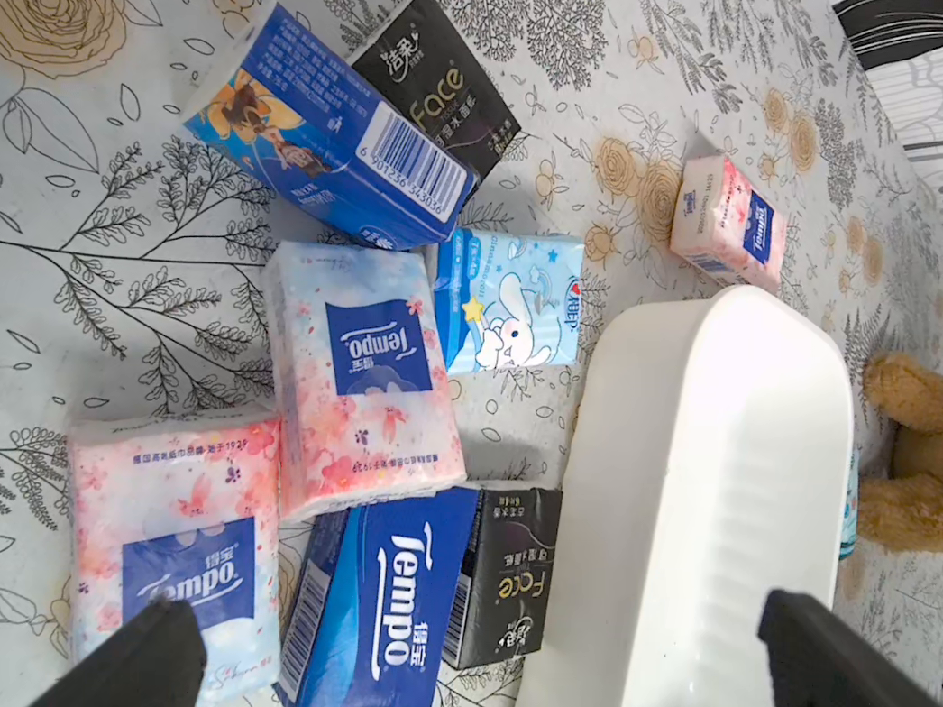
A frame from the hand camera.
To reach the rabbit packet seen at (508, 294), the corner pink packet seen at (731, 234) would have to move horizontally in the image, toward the left.
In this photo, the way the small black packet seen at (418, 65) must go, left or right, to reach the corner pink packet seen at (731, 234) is right.
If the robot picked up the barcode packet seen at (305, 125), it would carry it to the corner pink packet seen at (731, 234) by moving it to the right in the frame.
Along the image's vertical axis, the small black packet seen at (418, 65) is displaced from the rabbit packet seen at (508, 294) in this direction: up.
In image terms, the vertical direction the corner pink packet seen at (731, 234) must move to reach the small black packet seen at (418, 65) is up.
